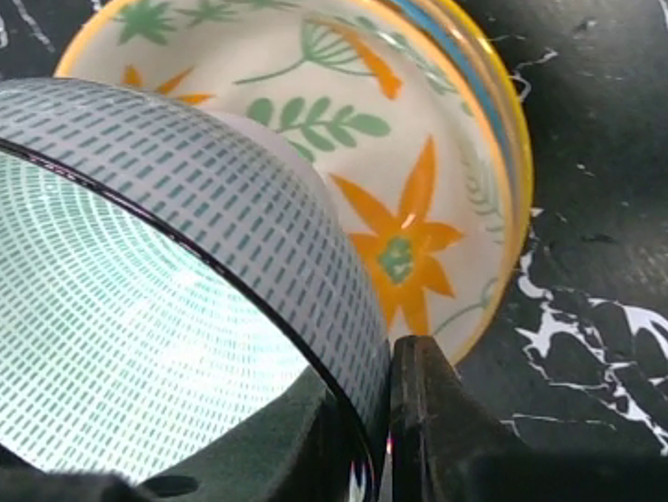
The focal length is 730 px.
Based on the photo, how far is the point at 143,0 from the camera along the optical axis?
0.169 meters

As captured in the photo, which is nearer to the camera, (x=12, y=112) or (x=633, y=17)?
(x=12, y=112)

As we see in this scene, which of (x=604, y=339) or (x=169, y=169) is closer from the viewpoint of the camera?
(x=169, y=169)

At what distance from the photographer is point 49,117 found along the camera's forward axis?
0.107 metres

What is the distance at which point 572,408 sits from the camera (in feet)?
0.869

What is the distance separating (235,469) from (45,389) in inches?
4.46

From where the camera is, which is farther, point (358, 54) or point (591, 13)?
point (591, 13)

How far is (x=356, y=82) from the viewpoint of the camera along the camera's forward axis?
0.206 metres

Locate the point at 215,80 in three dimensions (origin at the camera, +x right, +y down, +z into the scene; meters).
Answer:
(-0.033, -0.048, 0.211)

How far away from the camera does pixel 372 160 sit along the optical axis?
0.215 meters

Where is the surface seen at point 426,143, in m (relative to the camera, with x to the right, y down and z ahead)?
(0.026, -0.030, 0.204)

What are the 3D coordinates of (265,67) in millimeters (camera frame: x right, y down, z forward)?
(-19, -52, 210)

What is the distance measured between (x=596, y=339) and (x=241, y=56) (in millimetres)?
154

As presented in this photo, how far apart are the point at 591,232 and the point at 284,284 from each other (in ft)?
0.542

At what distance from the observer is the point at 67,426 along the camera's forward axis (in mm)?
178

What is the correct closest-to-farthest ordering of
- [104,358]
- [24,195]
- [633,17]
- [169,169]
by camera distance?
1. [169,169]
2. [24,195]
3. [104,358]
4. [633,17]

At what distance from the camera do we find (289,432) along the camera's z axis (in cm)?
9.2

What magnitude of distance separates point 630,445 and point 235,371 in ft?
0.525

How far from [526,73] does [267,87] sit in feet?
0.278

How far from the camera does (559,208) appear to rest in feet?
0.796

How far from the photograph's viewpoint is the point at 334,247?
0.122 meters

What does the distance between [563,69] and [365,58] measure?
2.82 inches

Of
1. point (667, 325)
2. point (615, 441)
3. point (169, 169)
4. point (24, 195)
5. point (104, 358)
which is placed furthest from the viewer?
point (615, 441)
